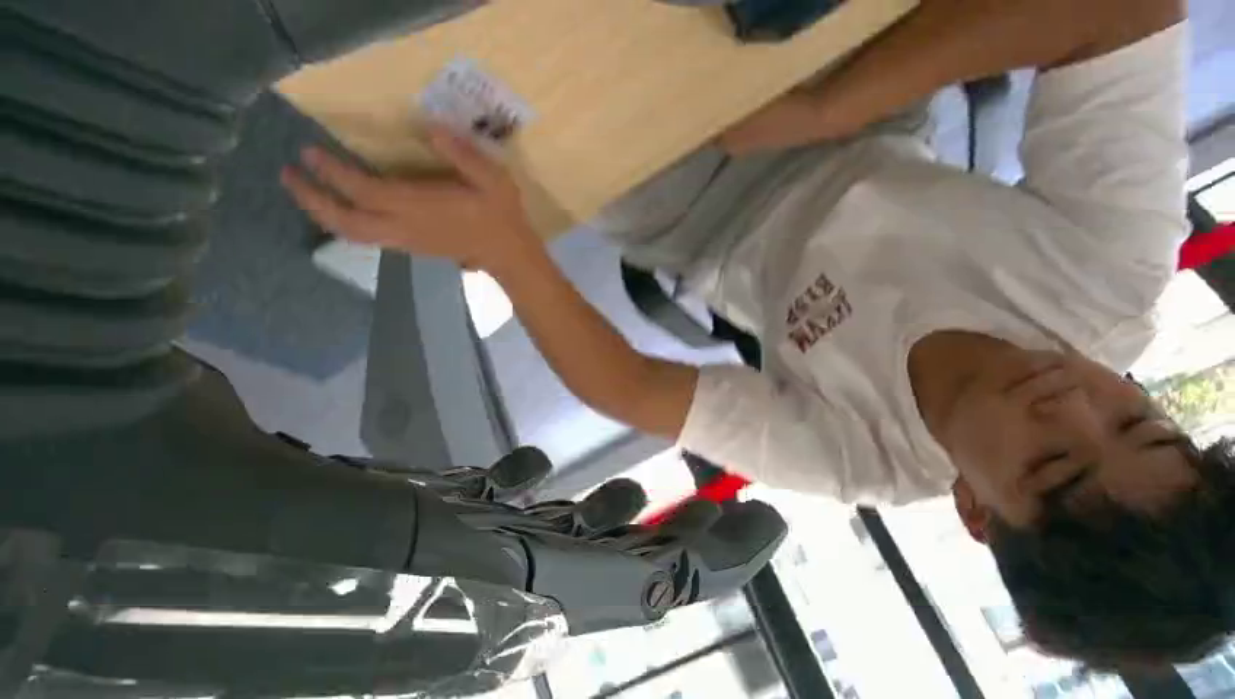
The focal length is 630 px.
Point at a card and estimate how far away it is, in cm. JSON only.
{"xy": [469, 102], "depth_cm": 47.2}
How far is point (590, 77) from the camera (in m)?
0.50
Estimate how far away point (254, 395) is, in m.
1.91
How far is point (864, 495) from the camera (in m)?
0.71
